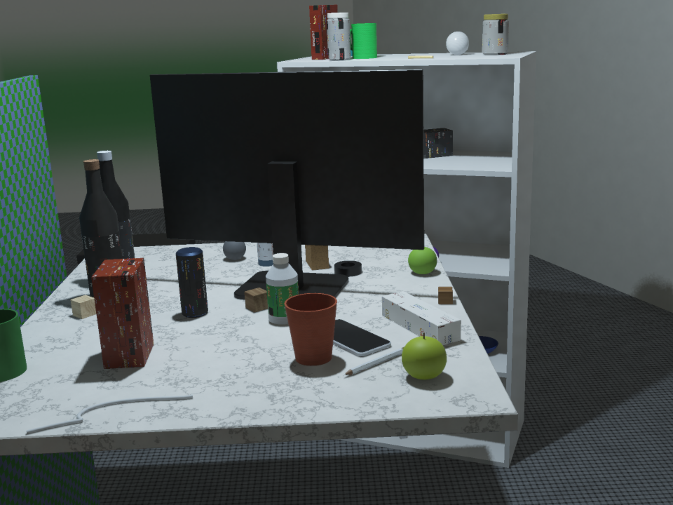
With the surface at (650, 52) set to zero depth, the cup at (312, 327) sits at -7.1 ft.
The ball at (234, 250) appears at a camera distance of 6.2 ft.
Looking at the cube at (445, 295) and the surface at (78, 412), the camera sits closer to the surface at (78, 412).
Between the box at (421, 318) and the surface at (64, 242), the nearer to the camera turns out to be the box at (421, 318).
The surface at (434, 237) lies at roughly 8.6 ft from the camera.
